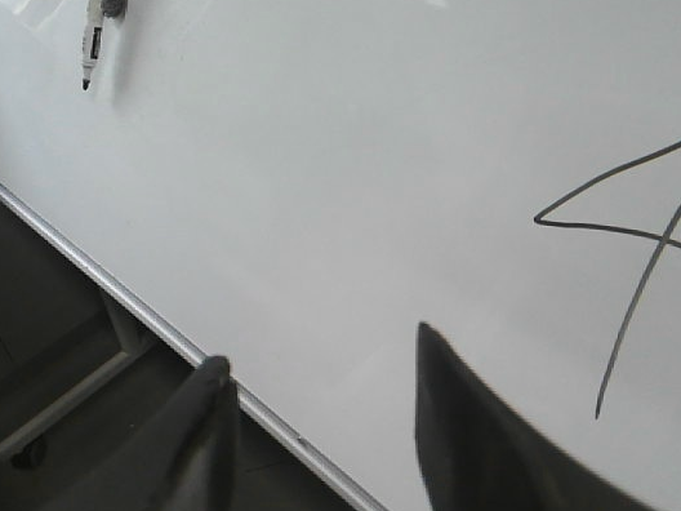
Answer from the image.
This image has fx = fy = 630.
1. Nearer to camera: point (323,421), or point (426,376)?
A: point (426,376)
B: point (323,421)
A
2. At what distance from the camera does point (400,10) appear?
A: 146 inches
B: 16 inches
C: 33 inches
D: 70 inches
B
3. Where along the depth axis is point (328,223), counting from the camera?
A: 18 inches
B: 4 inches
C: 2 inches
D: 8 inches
A
